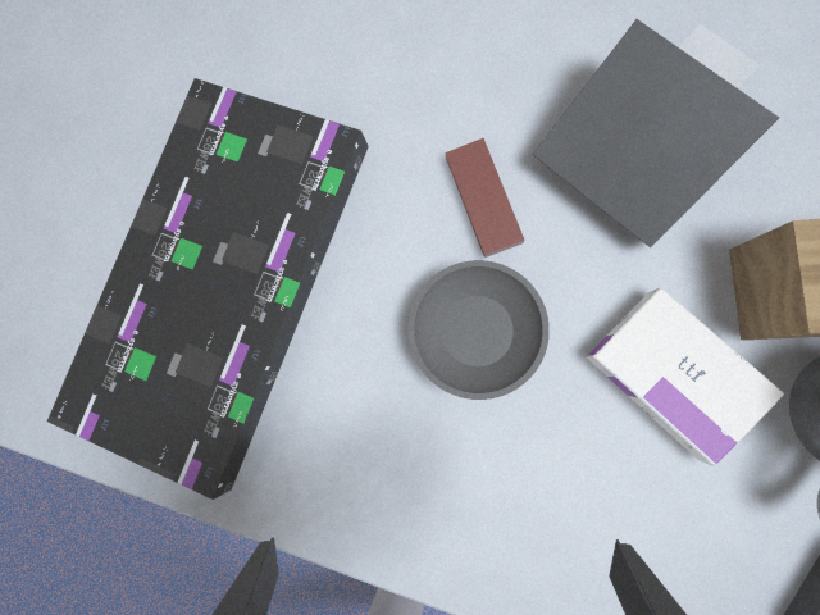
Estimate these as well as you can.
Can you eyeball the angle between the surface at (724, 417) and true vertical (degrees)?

90

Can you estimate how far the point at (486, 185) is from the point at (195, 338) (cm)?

21

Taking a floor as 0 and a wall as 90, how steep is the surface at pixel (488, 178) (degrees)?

0

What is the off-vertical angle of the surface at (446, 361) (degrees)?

49

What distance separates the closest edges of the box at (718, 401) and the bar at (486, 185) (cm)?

8

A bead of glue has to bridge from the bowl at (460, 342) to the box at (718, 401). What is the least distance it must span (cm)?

3

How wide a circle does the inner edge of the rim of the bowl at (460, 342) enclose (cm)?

8

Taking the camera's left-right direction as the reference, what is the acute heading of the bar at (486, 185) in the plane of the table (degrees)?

71

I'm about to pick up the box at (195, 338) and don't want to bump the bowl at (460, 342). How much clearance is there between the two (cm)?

7

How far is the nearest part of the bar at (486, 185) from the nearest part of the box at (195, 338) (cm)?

5

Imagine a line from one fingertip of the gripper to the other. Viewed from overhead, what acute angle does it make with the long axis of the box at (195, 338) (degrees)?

69

